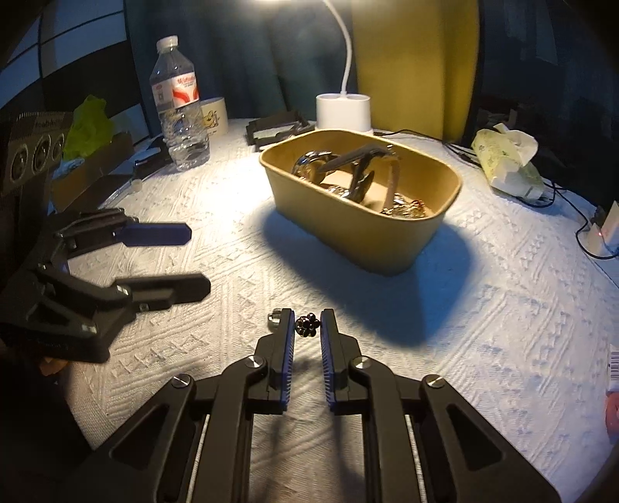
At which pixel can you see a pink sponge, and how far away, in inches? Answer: There isn't a pink sponge in this view.
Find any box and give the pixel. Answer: (387, 247)
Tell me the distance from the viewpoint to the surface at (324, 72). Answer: 14.0 inches
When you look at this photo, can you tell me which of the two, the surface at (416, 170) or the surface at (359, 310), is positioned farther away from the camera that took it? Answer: The surface at (416, 170)
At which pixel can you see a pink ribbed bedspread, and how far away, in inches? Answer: The camera can't see the pink ribbed bedspread from here.
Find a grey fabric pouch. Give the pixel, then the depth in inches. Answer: The camera can't see the grey fabric pouch from here.
